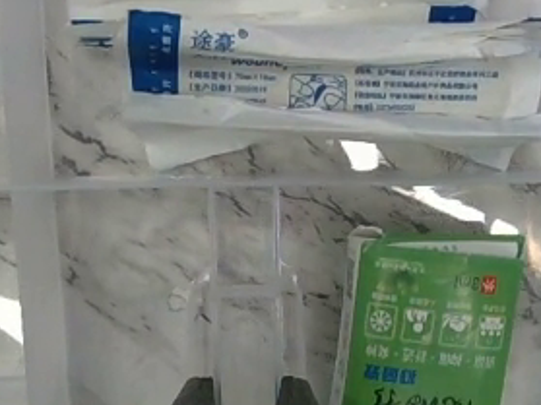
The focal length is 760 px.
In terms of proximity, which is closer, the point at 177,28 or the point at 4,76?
the point at 177,28

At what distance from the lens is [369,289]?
0.152m

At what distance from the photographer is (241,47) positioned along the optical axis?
14.4cm

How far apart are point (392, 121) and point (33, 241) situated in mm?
82

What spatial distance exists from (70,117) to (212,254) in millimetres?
43

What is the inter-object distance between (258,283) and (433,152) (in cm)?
4.9

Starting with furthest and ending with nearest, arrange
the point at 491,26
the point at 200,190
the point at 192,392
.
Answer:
the point at 200,190 → the point at 491,26 → the point at 192,392

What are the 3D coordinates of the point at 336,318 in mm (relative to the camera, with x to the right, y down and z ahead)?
(15, 27, 173)

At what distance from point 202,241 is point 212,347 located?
2.5 cm

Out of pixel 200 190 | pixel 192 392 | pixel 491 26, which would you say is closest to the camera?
pixel 192 392

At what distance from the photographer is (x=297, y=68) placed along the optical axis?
14.7 centimetres

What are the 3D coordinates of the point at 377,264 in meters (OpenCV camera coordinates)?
(0.021, 0.013, 0.152)

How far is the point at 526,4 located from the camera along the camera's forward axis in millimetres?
158

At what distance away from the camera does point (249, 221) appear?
0.561 ft

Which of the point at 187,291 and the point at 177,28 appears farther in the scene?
the point at 187,291

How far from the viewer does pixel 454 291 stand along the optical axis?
15.1 cm

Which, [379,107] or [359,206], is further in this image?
[359,206]

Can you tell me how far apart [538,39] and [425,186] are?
3.8 cm

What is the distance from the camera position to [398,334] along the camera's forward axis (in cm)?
15.2

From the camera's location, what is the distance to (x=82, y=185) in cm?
16.9

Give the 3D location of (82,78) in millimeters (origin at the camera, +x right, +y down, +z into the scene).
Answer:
(-40, -26, 168)

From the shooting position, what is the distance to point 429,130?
0.151 m
